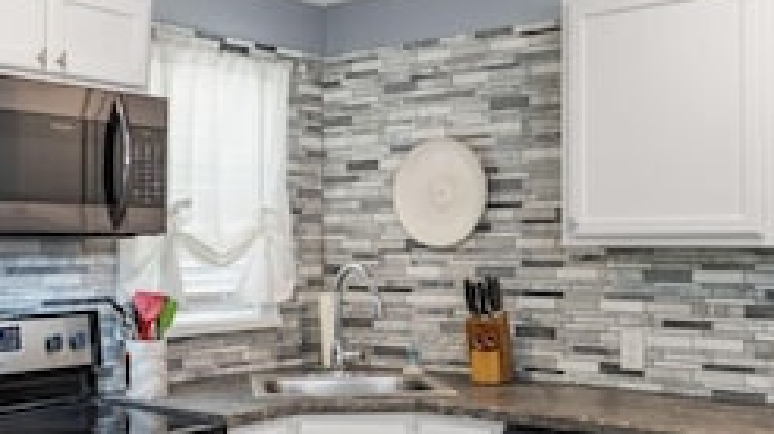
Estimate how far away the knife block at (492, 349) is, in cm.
353.3
